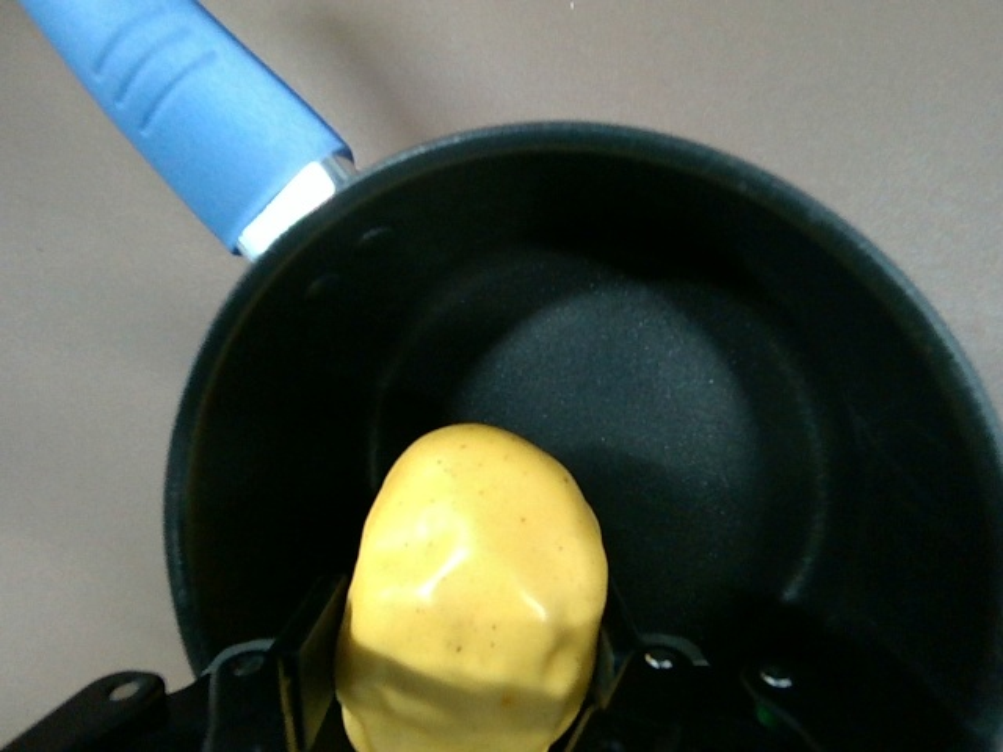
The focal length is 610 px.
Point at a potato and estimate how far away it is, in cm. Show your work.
Pixel: (474, 602)
Endpoints: (353, 576), (600, 620)
Span in the image = √((600 - 353)² + (620 - 576)²) = 251 px
Real span ≈ 5.5 cm
Distance from the camera = focal length × real span / span in the image = 610 × 5.5 / 251 = 13.4 cm
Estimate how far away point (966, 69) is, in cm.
16.4
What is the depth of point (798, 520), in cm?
18.2
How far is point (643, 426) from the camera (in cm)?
19.3
